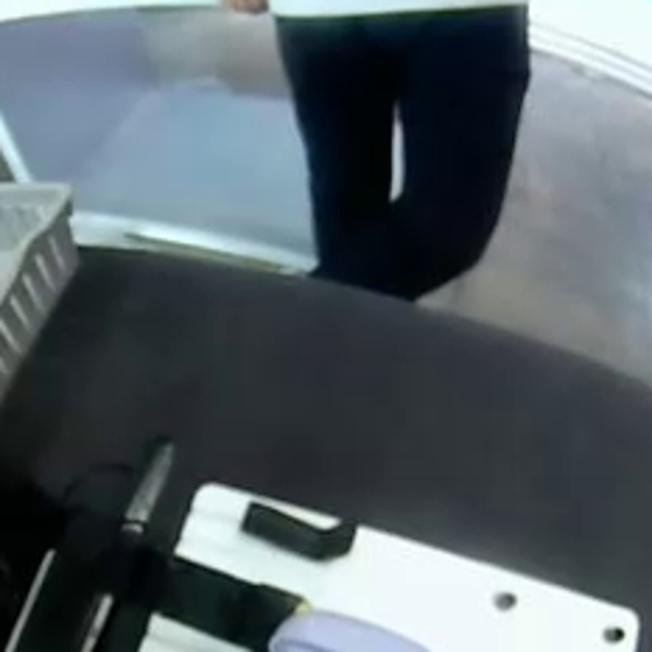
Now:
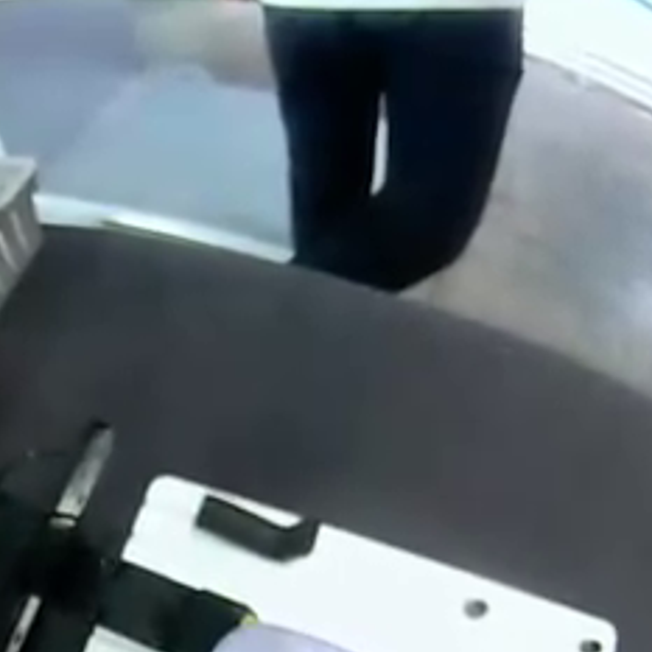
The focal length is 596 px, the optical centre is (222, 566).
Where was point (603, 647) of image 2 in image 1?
[626, 634]
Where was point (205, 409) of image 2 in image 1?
[245, 421]
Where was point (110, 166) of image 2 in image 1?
[131, 181]
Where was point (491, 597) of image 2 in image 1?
[519, 590]
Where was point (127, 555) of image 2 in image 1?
[185, 556]
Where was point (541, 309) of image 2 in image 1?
[562, 307]
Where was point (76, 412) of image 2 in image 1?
[130, 427]
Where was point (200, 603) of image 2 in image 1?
[257, 595]
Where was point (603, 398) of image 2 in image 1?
[619, 397]
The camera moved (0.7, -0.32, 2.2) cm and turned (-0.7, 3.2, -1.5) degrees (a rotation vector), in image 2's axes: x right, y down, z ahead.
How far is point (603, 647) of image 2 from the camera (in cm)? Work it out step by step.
Same point in image 1: (626, 634)
Lens distortion: too large to triangulate
Depth by eye: about 29.8 cm
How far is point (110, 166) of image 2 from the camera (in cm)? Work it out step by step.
Same point in image 1: (131, 181)
Lens distortion: too large to triangulate
Depth by eye: about 135.2 cm
